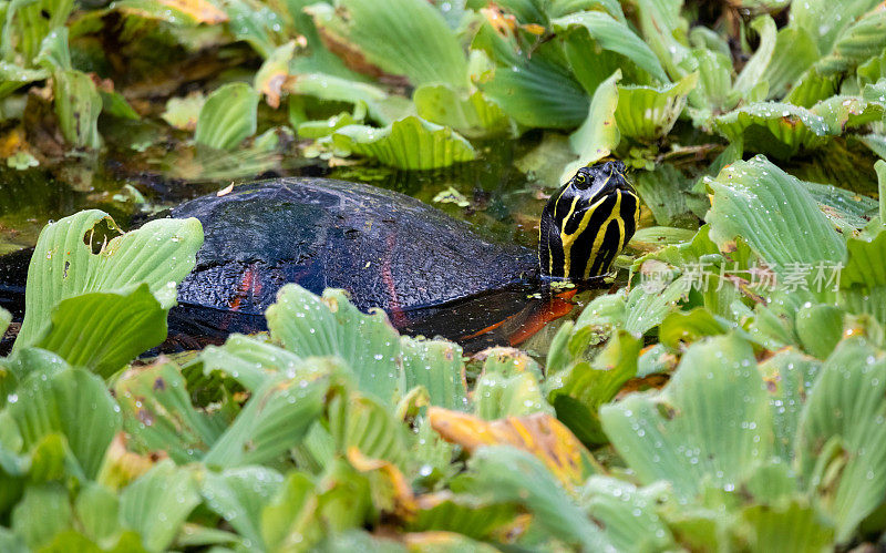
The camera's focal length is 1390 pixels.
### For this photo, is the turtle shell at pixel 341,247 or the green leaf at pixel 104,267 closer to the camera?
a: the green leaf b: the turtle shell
a

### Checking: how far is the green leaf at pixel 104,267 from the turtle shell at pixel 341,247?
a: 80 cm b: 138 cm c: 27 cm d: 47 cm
c

